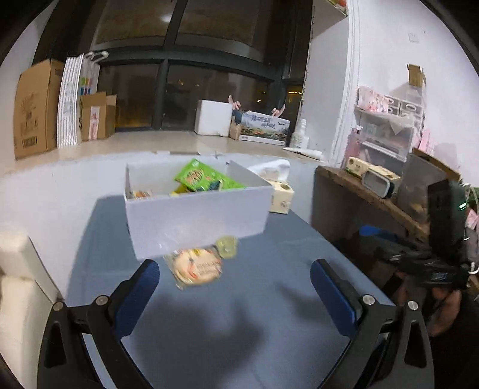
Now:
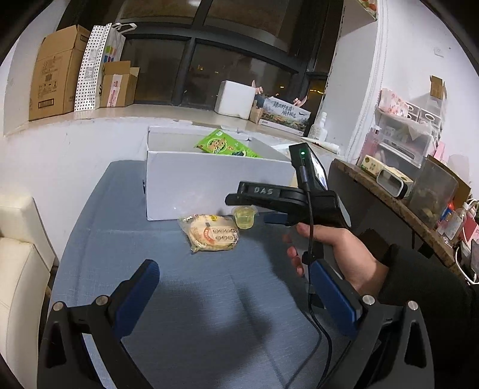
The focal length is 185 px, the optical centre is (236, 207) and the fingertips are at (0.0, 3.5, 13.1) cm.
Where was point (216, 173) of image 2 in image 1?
[195, 210]
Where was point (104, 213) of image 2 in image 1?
[96, 256]
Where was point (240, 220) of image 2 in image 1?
[222, 250]
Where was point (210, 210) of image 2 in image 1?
[193, 244]
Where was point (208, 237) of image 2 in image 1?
[192, 273]
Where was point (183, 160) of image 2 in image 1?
[159, 206]
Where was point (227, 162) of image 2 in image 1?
[204, 200]
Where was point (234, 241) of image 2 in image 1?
[217, 274]
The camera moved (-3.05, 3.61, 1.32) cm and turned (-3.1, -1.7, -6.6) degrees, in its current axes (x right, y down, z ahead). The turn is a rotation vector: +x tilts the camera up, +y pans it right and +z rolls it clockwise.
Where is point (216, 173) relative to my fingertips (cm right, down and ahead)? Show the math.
In image 1: (195, 210)
Lens distortion: too large to triangulate
Estimated depth ≈ 28.7 cm
Right of the camera ≈ -3.0 cm
Down from the camera ≈ -5.4 cm
From the fingertips = (right, down, depth) - fingertips = (-3.0, -5.4, 28.7) - (0.0, 3.5, 13.1) = (-3.0, -8.9, 15.6) cm
If I closed now, would that point be between the fingertips? no
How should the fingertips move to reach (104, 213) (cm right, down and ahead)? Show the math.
In image 1: (96, 256)
Lens distortion: too large to triangulate
Estimated depth ≈ 26.2 cm
Right of the camera ≈ -23.0 cm
Down from the camera ≈ 1.1 cm
From the fingertips = (right, down, depth) - fingertips = (-23.0, 1.1, 26.2) - (0.0, 3.5, 13.1) = (-23.0, -2.4, 13.1) cm
If I closed now, would that point be between the fingertips? no
